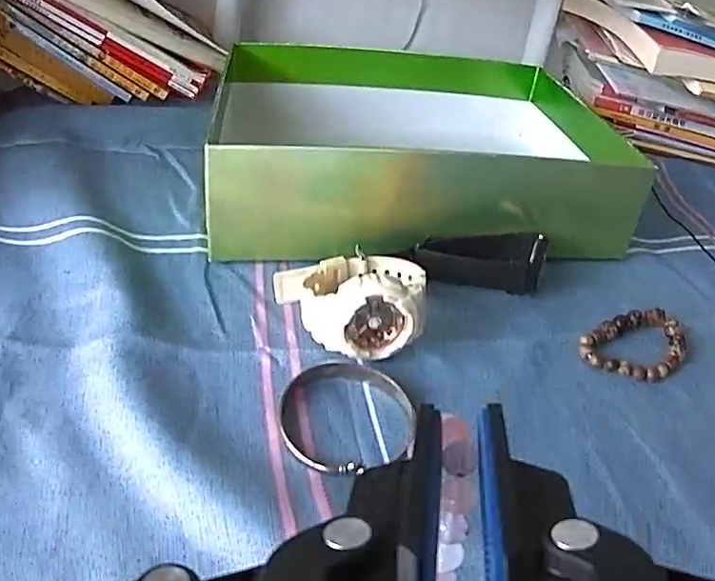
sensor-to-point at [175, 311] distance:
29.3 cm
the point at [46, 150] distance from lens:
40.9 cm
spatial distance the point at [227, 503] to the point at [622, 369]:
20.5 cm
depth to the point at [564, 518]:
8.5 cm
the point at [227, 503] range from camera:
20.9 cm
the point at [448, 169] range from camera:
31.0 cm
